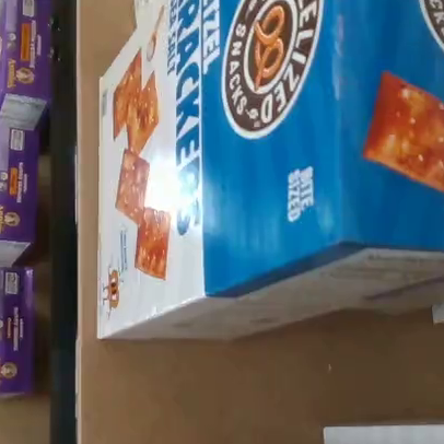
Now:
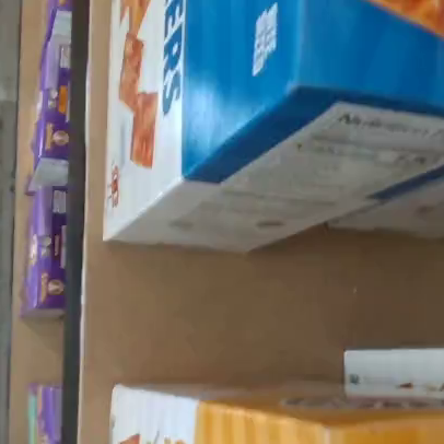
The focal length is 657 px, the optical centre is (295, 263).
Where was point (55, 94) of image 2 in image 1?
[5, 176]
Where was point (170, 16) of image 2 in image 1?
[182, 148]
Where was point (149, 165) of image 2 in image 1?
[161, 276]
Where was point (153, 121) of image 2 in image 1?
[166, 238]
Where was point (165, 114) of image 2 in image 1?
[181, 234]
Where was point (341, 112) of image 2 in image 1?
[367, 253]
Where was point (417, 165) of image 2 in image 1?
[412, 279]
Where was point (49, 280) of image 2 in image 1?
[2, 364]
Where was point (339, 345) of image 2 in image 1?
[314, 419]
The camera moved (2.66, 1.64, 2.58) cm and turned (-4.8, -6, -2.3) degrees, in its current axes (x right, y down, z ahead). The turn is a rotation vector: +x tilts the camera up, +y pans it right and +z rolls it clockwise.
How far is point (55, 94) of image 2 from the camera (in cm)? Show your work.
Same point in image 1: (5, 176)
Lens distortion: small
Corrected for the turn = (5, 176) rotated by (4.8, 6, 2.3) degrees = (85, 114)
Shift in x = 85 - 55 = 30 px
Pixels from centre = 85 - 295 = -210 px
Depth = (focal length × move right - pixels from centre × move ahead) / shift = (657 × 2.66 - (-210) × 2.58) / 30 = (1747.62 - (-541.8)) / 30 = 2289.42 / 30 = 76.3 cm
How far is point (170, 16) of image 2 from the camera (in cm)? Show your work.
Same point in image 1: (182, 148)
Lens distortion: small
Corrected for the turn = (182, 148) rotated by (4.8, 6, 2.3) degrees = (256, 89)
Shift in x = 256 - 170 = 86 px
Pixels from centre = 256 - 295 = -39 px
Depth = (focal length × move right - pixels from centre × move ahead) / shift = (657 × 2.66 - (-39) × 2.58) / 86 = (1747.62 - (-100.62)) / 86 = 1848.24 / 86 = 21.5 cm
